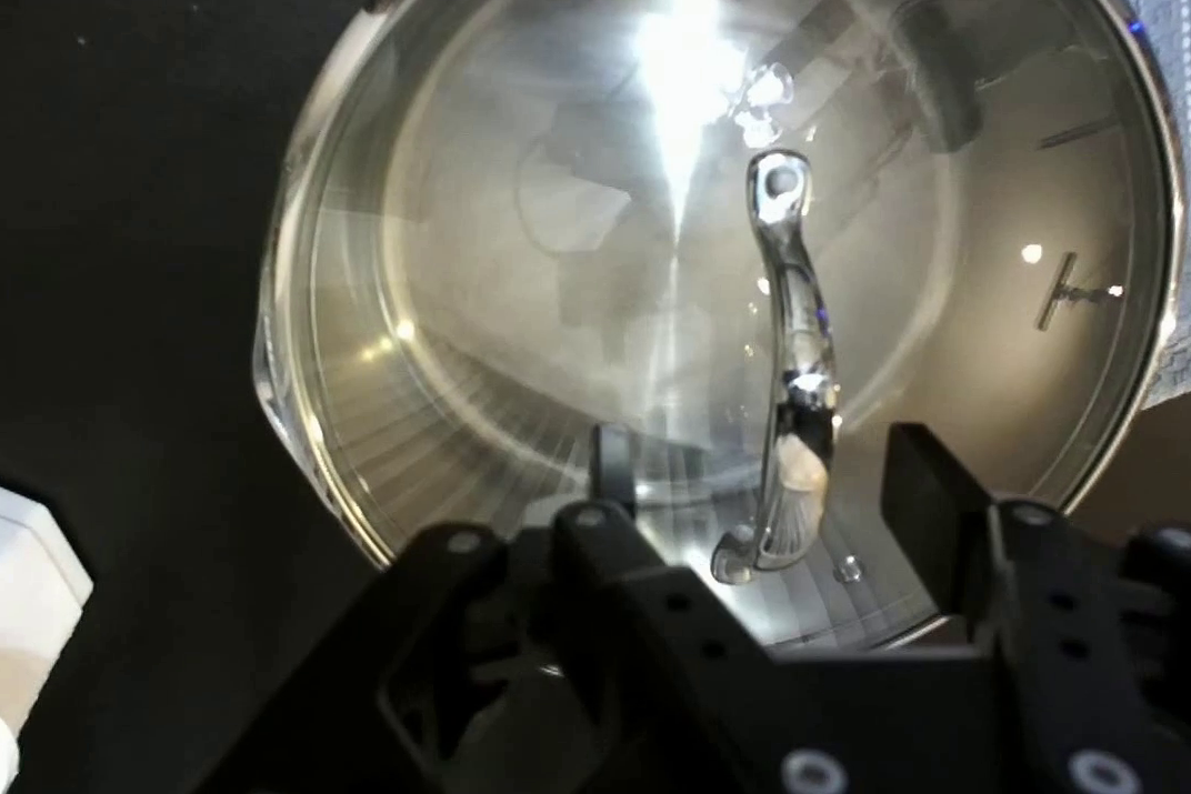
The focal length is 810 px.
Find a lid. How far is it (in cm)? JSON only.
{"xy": [524, 292], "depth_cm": 32.6}
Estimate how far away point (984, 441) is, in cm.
29.4
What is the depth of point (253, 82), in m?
0.292
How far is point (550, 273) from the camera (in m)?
0.324
